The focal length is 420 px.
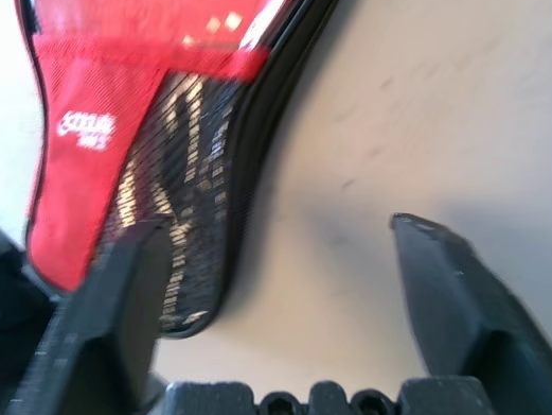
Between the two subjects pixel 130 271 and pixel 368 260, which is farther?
pixel 368 260

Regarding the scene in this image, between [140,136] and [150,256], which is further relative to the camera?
[140,136]

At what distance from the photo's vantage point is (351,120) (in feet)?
0.547

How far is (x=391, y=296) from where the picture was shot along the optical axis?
162mm

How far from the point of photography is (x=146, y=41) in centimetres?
18.0

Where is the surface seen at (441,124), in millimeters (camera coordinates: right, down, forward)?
(60, -30, 155)

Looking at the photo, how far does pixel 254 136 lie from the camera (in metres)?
0.165

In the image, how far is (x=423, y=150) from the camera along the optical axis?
0.157 m

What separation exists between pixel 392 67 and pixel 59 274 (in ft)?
0.590

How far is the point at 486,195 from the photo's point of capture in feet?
0.493

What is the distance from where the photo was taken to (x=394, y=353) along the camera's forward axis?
0.533 feet

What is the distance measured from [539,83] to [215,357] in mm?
168

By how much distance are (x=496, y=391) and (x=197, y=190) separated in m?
0.123

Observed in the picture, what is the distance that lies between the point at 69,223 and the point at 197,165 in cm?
7.9

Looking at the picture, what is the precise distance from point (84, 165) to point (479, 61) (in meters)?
0.172

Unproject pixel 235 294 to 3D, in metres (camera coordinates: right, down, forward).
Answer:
(-0.018, 0.039, 0.187)

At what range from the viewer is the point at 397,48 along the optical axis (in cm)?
16.0

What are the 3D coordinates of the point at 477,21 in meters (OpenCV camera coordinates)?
(0.072, -0.066, 0.150)

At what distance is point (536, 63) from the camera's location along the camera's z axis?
144 mm

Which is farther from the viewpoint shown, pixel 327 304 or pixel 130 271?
pixel 327 304

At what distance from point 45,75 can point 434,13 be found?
0.601 ft
